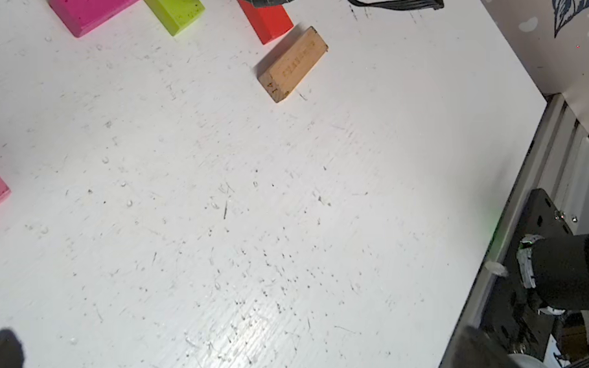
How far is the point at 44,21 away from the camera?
24.5 centimetres

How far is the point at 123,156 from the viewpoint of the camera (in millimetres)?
265

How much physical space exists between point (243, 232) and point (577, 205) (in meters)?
0.49

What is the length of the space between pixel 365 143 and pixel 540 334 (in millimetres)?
241

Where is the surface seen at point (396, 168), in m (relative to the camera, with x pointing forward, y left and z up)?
(0.424, -0.091, 0.016)

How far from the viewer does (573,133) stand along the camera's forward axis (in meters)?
0.67

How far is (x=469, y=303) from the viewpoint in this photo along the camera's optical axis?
1.478ft

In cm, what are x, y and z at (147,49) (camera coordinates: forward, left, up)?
(28.6, 10.4, 8.8)

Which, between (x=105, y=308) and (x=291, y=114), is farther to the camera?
(x=291, y=114)

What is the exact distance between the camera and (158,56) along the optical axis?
29.1 centimetres

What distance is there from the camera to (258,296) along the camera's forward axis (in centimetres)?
30.8

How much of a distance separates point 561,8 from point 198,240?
1.919 feet

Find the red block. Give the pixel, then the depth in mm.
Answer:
(265, 23), 342 mm

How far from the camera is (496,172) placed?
0.53m

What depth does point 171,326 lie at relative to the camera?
0.27 meters

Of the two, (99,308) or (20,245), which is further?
(99,308)

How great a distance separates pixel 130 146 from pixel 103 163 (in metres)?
0.02

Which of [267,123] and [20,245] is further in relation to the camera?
[267,123]
